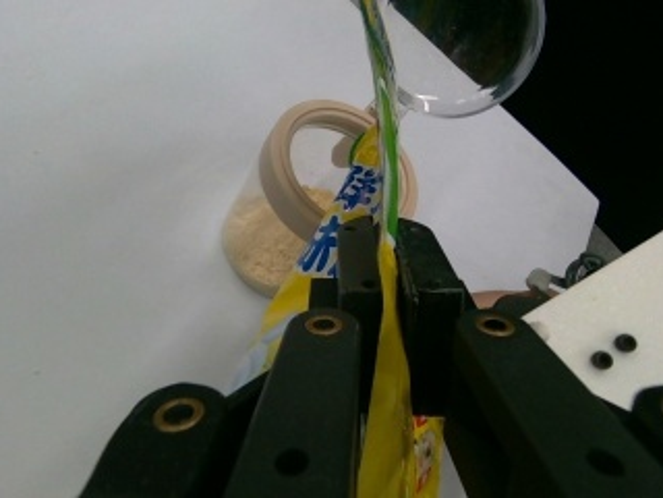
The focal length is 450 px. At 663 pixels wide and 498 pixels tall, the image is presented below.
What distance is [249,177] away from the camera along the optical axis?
0.969ft

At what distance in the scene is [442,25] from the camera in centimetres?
20.8

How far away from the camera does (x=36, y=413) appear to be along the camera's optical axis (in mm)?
200

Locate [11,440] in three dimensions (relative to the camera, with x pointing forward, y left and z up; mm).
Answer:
(193, 138, -83)

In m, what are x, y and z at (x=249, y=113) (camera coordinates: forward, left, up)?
(0.322, 0.059, 0.097)

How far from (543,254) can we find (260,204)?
0.868 ft

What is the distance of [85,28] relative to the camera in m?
0.29

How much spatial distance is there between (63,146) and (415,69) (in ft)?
0.65

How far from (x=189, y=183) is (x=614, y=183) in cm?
97.1

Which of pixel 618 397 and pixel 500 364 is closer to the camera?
pixel 500 364

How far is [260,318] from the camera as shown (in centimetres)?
26.3

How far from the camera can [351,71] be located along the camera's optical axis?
38.7 cm

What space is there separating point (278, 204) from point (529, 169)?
33.2cm

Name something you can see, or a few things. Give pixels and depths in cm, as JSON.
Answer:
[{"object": "jar", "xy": [297, 212], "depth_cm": 19.5}]

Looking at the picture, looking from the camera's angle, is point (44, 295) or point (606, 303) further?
point (44, 295)

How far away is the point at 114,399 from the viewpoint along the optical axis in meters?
0.22

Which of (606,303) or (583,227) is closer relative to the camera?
(606,303)

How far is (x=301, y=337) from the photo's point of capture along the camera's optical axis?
0.07m
